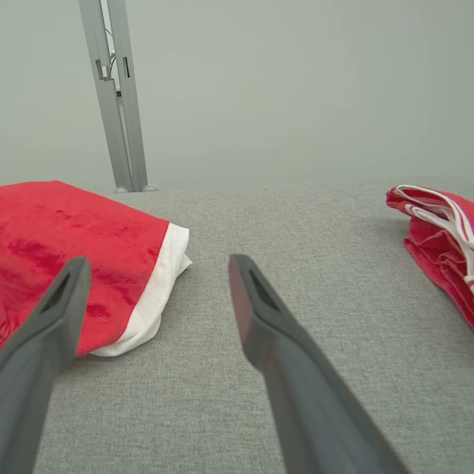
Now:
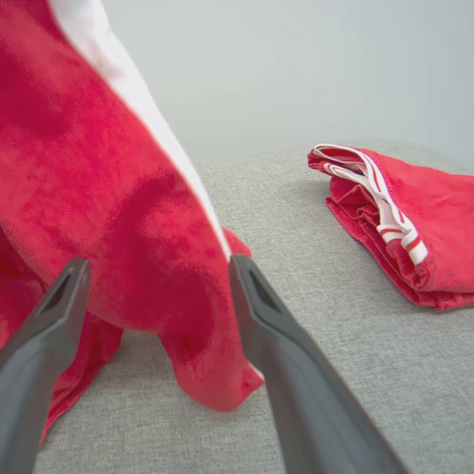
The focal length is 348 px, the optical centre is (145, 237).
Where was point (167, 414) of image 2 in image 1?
[245, 443]
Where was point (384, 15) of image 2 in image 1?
[466, 48]
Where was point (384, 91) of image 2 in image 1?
[460, 126]
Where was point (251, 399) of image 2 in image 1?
hidden
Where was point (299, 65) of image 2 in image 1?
[371, 95]
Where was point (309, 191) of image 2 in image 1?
[385, 229]
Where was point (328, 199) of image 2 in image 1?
[406, 240]
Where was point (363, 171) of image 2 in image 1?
[448, 216]
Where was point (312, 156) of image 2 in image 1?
[392, 195]
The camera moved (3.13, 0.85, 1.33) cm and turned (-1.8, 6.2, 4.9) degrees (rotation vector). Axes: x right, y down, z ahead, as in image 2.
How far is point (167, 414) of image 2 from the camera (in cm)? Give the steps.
Match in image 1: (245, 443)
Lens distortion: small
Corrected for the turn = (245, 443) rotated by (1.8, -6.2, -4.9) degrees = (220, 416)
Shift in x = 220 - 167 = 53 px
Pixels from centre = 220 - 145 = 75 px
Depth = (focal length * move right - pixels from centre * move ahead) / shift = (348 * 3.13 - 75 * 1.33) / 53 = (1089.24 - 99.75) / 53 = 989.49 / 53 = 18.7 cm
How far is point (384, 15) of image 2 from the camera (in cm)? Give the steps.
Match in image 1: (466, 48)
Lens distortion: too large to triangulate
Estimated depth ≈ 58.7 cm
